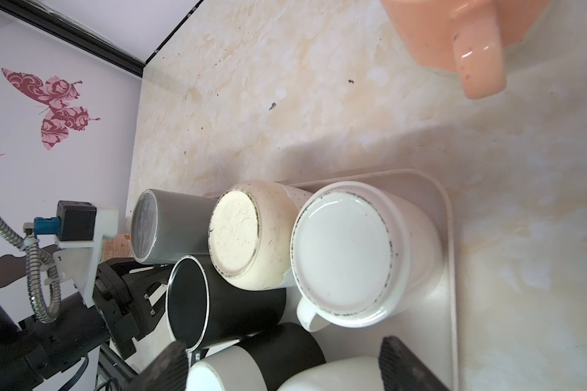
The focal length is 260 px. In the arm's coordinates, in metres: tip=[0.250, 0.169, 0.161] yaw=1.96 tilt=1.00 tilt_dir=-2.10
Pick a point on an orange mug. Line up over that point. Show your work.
Orange mug: at (458, 26)
Going straight down, the gripper lands at: (363, 327)
Offset right in the image ≈ 0.067 m
Offset up in the image ≈ 0.137 m
Image right, in the arm's axes = (cos(yaw), sin(yaw)) = (cos(1.96), sin(1.96)) = (-0.379, 0.925)
Image up, in the arm's axes = (-sin(yaw), cos(yaw)) = (-0.925, -0.379)
Move = offset right × image right + offset up × image up = 0.067 × (-0.379, 0.925) + 0.137 × (-0.925, -0.379) = (-0.152, 0.010) m
Target = tip + move = (0.250, 0.169) + (-0.152, 0.010) = (0.098, 0.179) m
Distance to move = √((-0.152)² + 0.010²) = 0.152 m
Lined up before moving (within 0.02 m)? 0.152 ≥ 0.02, so no
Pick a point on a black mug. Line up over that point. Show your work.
Black mug: at (217, 313)
Going straight down, the gripper lands at: (363, 327)
Offset right in the image ≈ -0.125 m
Offset up in the image ≈ -0.002 m
Image right, in the arm's axes = (cos(yaw), sin(yaw)) = (cos(1.96), sin(1.96)) = (-0.379, 0.925)
Image up, in the arm's axes = (-sin(yaw), cos(yaw)) = (-0.925, -0.379)
Move = offset right × image right + offset up × image up = -0.125 × (-0.379, 0.925) + (-0.002) × (-0.925, -0.379) = (0.049, -0.115) m
Target = tip + move = (0.250, 0.169) + (0.049, -0.115) = (0.299, 0.054) m
Distance to move = √(0.049² + (-0.115)²) = 0.125 m
Lined up before moving (within 0.02 m)? 0.125 ≥ 0.02, so no
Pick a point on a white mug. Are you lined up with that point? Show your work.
White mug: at (366, 243)
Going straight down, the gripper lands at: (363, 327)
Offset right in the image ≈ 0.009 m
Offset up in the image ≈ 0.042 m
Image right, in the arm's axes = (cos(yaw), sin(yaw)) = (cos(1.96), sin(1.96)) = (-0.379, 0.925)
Image up, in the arm's axes = (-sin(yaw), cos(yaw)) = (-0.925, -0.379)
Move = offset right × image right + offset up × image up = 0.009 × (-0.379, 0.925) + 0.042 × (-0.925, -0.379) = (-0.042, -0.008) m
Target = tip + move = (0.250, 0.169) + (-0.042, -0.008) = (0.208, 0.161) m
Distance to move = √((-0.042)² + (-0.008)²) = 0.043 m
Lined up (within 0.02 m)? 0.043 ≥ 0.02, so no
